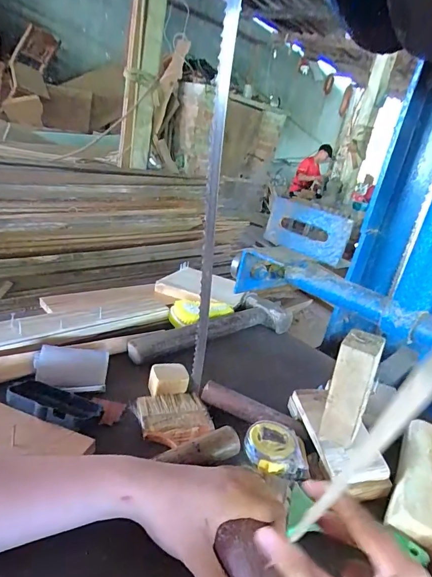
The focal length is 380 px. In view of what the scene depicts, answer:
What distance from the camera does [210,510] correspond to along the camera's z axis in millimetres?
306

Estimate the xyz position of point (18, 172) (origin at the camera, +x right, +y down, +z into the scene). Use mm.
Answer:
(-838, -488, 1640)

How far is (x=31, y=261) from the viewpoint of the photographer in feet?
5.096

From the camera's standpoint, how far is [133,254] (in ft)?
5.956

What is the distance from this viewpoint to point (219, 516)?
0.307 m

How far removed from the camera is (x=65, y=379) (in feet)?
1.670

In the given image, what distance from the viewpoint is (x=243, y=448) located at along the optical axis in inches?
17.88

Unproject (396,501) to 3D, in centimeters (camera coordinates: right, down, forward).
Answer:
(18.7, 22.1, 38.8)

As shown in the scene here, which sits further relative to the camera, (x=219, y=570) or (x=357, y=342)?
(x=357, y=342)

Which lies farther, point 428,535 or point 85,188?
point 85,188

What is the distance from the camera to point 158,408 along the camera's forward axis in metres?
0.486

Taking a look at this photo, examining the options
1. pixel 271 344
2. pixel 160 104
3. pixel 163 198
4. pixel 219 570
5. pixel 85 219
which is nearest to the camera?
pixel 219 570

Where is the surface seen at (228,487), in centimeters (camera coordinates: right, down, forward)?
(1.1, 17.0, 31.9)

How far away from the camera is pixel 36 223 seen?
1.581 metres

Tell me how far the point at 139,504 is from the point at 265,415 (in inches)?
8.93

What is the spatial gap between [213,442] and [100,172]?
1.681m

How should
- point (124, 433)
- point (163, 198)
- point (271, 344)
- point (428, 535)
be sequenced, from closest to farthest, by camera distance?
point (428, 535)
point (124, 433)
point (271, 344)
point (163, 198)

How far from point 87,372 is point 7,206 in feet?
4.387

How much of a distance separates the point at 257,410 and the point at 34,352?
312 mm

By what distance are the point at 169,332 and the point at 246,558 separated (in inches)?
15.56

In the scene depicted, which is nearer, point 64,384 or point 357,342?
point 357,342

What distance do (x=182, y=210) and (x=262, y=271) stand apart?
5.071ft

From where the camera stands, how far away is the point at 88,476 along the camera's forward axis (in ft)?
1.041
